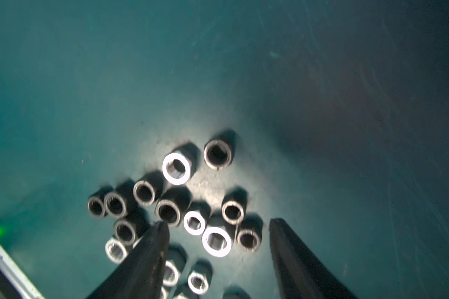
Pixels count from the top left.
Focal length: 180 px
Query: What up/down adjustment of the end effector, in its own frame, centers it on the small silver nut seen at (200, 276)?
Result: down by 82 millimeters
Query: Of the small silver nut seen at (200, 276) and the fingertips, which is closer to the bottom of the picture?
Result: the small silver nut seen at (200, 276)
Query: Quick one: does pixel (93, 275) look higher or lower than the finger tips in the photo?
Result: lower
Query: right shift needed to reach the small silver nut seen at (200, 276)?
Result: no
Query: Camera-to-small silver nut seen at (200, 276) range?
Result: 154 millimeters
